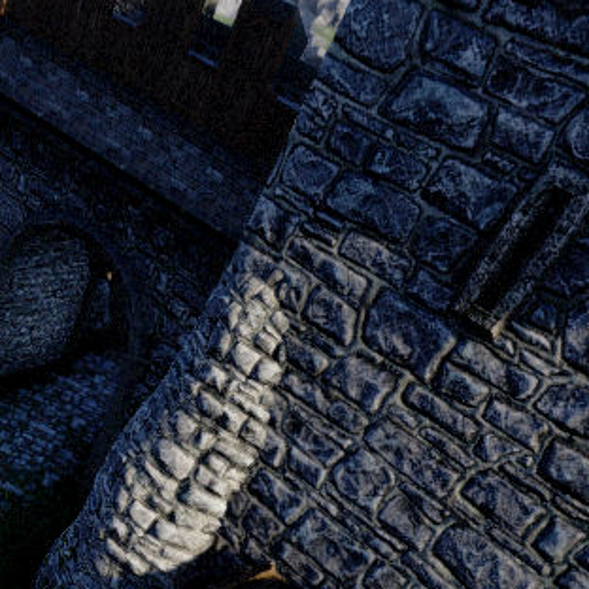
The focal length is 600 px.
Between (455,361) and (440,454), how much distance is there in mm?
1222

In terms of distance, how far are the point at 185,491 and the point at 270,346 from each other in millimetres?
2831

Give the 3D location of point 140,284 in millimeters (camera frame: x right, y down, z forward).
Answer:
(-3590, -206, 13611)

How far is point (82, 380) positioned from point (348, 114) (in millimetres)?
15202

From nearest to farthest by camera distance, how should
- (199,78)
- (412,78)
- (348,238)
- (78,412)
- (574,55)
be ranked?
(574,55), (412,78), (348,238), (199,78), (78,412)

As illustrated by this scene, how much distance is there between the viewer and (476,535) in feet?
25.6

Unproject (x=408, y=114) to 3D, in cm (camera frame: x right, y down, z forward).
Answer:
(124, -203, 756)

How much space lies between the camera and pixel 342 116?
7.87m

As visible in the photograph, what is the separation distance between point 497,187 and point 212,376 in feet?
14.5

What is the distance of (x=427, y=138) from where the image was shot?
7511 millimetres

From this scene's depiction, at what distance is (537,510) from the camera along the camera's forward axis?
749cm

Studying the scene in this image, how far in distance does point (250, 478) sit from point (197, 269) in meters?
5.28

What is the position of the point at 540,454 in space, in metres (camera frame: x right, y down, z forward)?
(2.78, 1.90, 7.40)

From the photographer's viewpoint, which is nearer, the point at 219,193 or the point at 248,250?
the point at 248,250

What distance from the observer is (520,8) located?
7009mm

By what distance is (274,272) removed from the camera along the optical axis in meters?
8.49

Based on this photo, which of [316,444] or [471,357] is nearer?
[471,357]

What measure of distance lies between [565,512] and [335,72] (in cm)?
587

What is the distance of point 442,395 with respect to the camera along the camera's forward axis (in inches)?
306

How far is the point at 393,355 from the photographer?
7.97 m

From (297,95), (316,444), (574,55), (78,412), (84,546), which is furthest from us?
(78,412)

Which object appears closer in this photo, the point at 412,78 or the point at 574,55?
the point at 574,55

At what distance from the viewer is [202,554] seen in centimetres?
966
